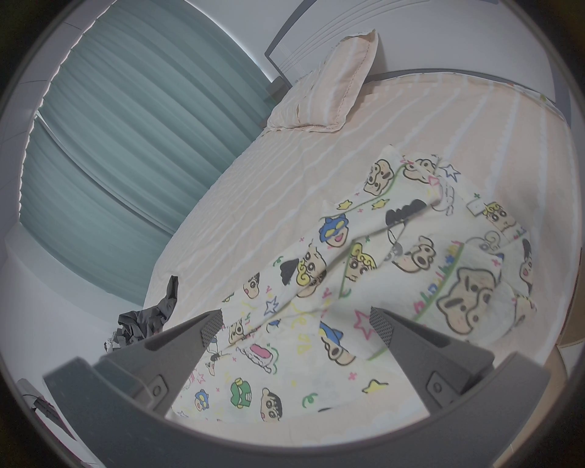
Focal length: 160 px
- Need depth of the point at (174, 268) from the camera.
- 657 millimeters.
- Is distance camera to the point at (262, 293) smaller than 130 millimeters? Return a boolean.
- False
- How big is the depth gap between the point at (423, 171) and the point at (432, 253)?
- 31 millimeters.
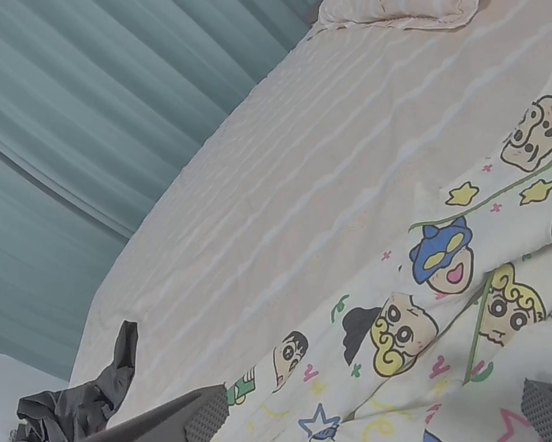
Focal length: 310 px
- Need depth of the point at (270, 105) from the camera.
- 786 millimeters.
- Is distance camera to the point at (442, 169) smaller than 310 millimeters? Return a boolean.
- True
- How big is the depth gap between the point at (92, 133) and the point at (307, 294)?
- 1205 millimeters.
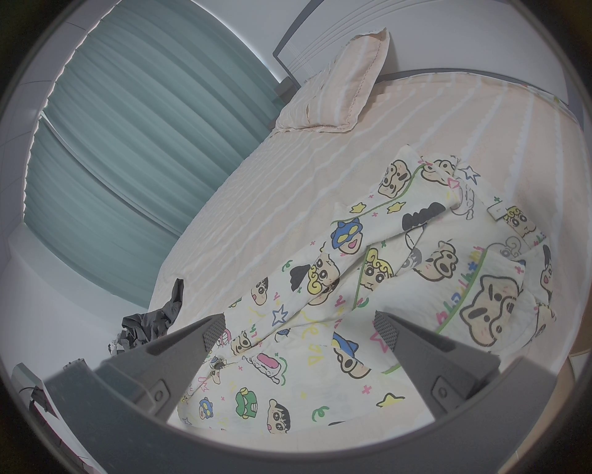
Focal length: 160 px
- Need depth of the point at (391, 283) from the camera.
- 104 millimeters.
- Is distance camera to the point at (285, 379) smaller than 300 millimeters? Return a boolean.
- True
